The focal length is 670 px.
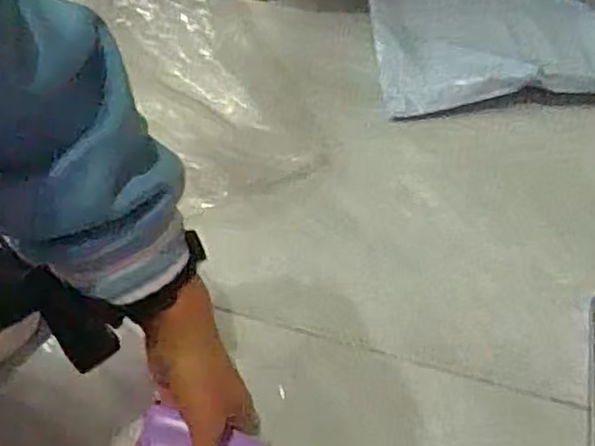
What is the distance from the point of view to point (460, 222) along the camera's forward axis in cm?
58.2

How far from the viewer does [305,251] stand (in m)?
0.569

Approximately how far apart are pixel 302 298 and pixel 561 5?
0.415 meters

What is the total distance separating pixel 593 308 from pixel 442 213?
148mm

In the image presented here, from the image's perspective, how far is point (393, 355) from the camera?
526mm

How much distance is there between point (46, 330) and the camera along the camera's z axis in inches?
19.96

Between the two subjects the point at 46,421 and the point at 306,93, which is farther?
the point at 306,93

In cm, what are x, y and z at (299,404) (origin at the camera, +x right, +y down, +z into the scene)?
(0.1, 14.3, 51.5)

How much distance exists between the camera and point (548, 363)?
1.679 ft

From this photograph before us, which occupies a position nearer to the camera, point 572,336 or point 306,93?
point 572,336

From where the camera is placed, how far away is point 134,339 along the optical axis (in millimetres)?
522

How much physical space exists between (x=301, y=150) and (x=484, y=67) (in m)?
0.199

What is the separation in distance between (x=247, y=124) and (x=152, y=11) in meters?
0.132

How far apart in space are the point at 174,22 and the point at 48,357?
310 millimetres

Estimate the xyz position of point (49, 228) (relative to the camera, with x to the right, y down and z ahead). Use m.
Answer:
(-0.121, 0.003, 0.327)

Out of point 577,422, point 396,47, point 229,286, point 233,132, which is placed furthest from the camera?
point 396,47

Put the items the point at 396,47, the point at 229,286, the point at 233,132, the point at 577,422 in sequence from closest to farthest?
the point at 577,422, the point at 229,286, the point at 233,132, the point at 396,47

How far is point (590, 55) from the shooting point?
2.141 feet

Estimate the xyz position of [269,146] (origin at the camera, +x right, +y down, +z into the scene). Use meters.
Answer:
(-0.025, -0.069, 0.612)

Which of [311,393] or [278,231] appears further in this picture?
[278,231]

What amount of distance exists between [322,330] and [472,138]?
0.788 ft

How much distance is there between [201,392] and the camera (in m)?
0.418

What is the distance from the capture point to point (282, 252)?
568 millimetres
